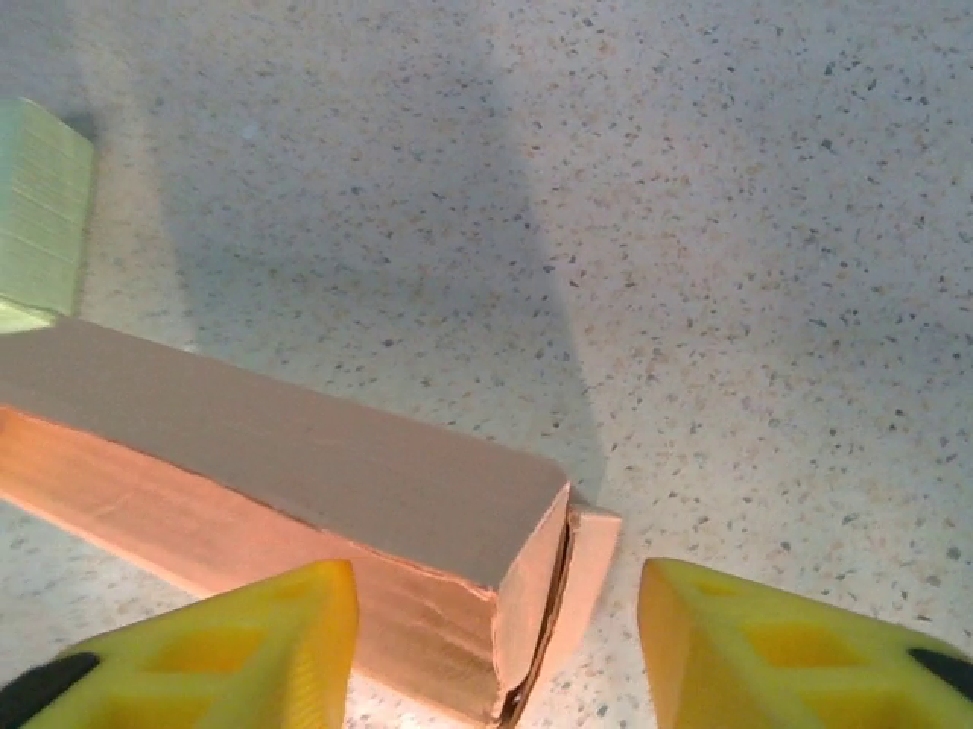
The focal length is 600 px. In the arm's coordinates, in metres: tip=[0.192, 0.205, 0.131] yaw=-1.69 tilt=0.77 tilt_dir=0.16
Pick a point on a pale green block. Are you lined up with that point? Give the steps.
Pale green block: at (46, 158)
Where the gripper would land if lowered straight down: (585, 563)
Gap right in the image ~ -0.246 m
Gap up in the image ~ 0.185 m
Image right, in the arm's axes = (cos(yaw), sin(yaw)) = (cos(-1.69), sin(-1.69)) = (-0.119, -0.993)
Image up, in the arm's axes = (-sin(yaw), cos(yaw)) = (0.993, -0.119)
Move = gap right * image right + gap up * image up = -0.246 * (-0.119, -0.993) + 0.185 * (0.993, -0.119) = (0.213, 0.222) m
Target = tip + move = (0.192, 0.205) + (0.213, 0.222) = (0.405, 0.427) m
Distance to move = sqrt(0.213**2 + 0.222**2) = 0.308 m
Lined up (within 0.02 m)? 0.308 >= 0.02, so no
